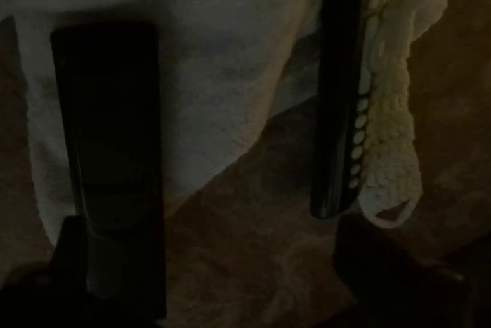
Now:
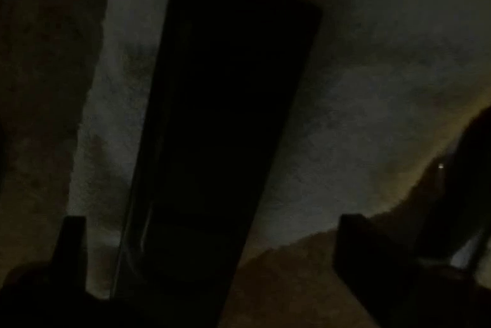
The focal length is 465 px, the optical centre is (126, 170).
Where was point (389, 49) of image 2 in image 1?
[202, 46]
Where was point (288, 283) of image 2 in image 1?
[225, 216]
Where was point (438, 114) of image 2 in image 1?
[247, 82]
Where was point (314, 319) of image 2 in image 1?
[254, 238]
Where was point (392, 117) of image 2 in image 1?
[220, 90]
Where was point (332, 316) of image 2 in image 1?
[268, 233]
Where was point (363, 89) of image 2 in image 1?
[197, 75]
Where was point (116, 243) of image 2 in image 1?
[75, 213]
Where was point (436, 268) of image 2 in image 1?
on the gripper
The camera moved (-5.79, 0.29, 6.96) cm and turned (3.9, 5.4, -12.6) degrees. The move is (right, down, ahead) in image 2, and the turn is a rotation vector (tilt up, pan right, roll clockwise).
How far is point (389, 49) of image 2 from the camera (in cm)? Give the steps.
Match in image 1: (202, 46)
Lens distortion: small
Without the rotation = (202, 46) rotated by (-3.9, -5.4, 12.6) degrees = (178, 95)
Parallax in x = 178 - 389 = -211 px
Pixels from centre = 178 - 126 = 52 px
Depth = (focal length · move right - pixels from centre · move ahead) / parallax = (465 · (-5.79) - 52 · 6.96) / (-211) = (-2692.35 - 361.92) / (-211) = -3054.27 / (-211) = 14.5 cm
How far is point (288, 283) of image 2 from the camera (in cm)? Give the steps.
Match in image 1: (225, 216)
Lens distortion: small
Without the rotation = (225, 216) rotated by (-3.9, -5.4, 12.6) degrees = (165, 263)
Parallax in x = 165 - 288 = -123 px
Pixels from centre = 165 - 126 = 39 px
Depth = (focal length · move right - pixels from centre · move ahead) / parallax = (465 · (-5.79) - 39 · 6.96) / (-123) = (-2692.35 - 271.44) / (-123) = -2963.79 / (-123) = 24.1 cm
